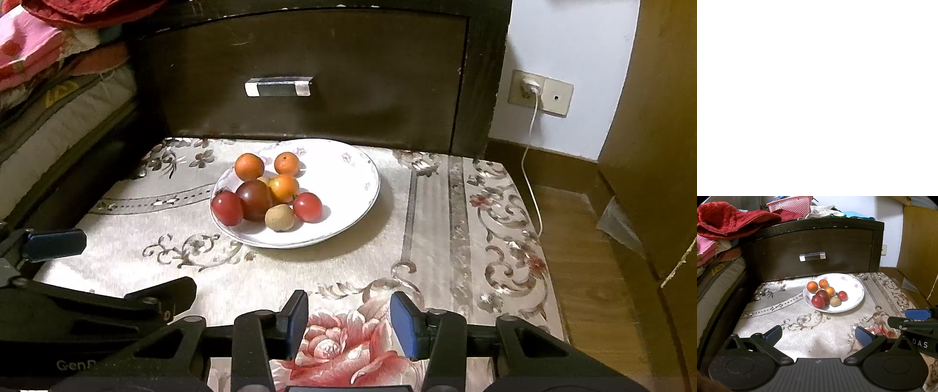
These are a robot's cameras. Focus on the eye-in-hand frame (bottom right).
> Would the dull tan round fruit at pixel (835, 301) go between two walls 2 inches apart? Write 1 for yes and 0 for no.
1
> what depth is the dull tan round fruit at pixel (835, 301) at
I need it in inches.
11.5 inches.
